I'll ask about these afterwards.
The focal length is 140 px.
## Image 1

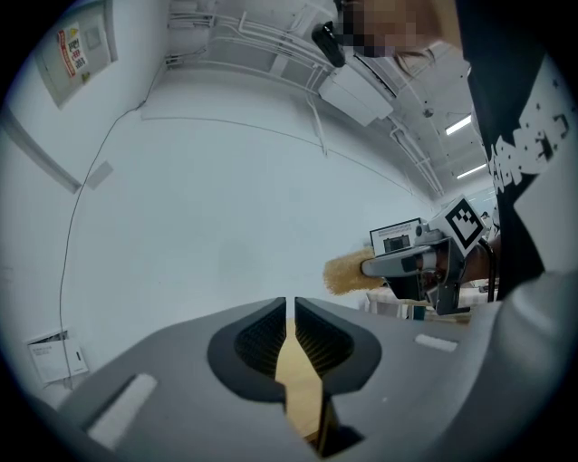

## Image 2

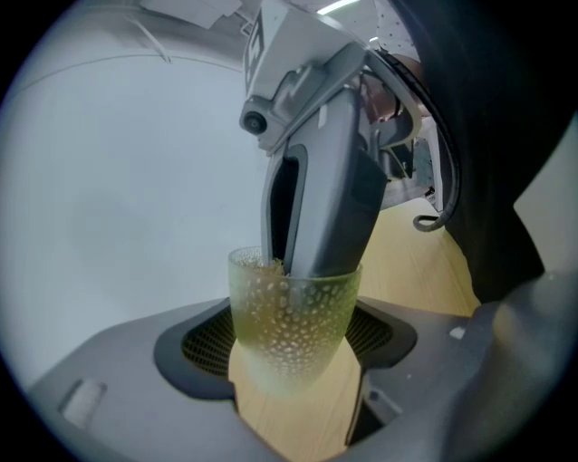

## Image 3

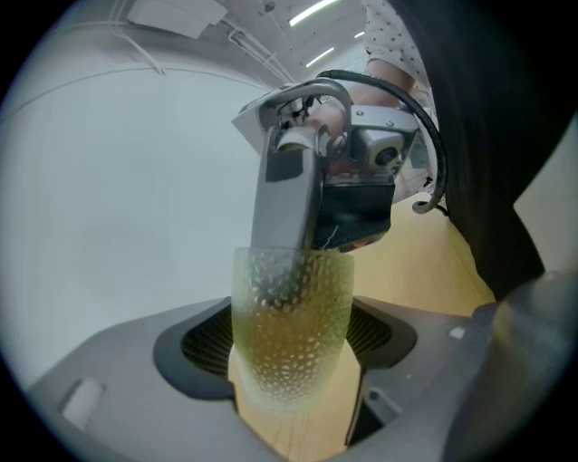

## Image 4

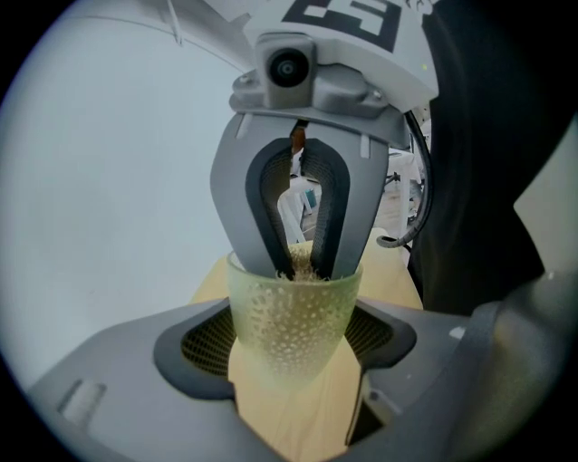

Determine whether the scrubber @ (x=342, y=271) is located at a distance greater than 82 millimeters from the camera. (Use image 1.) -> yes
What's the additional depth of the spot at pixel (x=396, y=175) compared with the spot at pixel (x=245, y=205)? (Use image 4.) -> approximately 1757 millimeters
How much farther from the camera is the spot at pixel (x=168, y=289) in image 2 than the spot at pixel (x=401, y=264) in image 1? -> 146 millimeters
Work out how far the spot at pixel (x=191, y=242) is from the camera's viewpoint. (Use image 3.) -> approximately 380 millimeters
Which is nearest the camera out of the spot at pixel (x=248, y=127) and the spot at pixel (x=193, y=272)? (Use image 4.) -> the spot at pixel (x=248, y=127)
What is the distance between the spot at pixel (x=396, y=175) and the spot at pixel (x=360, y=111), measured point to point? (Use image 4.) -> approximately 2630 millimeters
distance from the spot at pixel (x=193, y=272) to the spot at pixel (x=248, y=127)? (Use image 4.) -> approximately 529 millimeters
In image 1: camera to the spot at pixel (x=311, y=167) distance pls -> approximately 1072 millimeters
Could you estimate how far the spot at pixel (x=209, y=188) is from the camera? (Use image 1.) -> approximately 702 millimeters
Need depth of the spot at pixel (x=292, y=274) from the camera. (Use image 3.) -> approximately 61 millimeters
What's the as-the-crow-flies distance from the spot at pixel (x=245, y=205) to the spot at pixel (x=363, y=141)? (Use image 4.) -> approximately 80 millimeters
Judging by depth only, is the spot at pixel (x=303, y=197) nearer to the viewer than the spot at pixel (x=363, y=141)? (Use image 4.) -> no
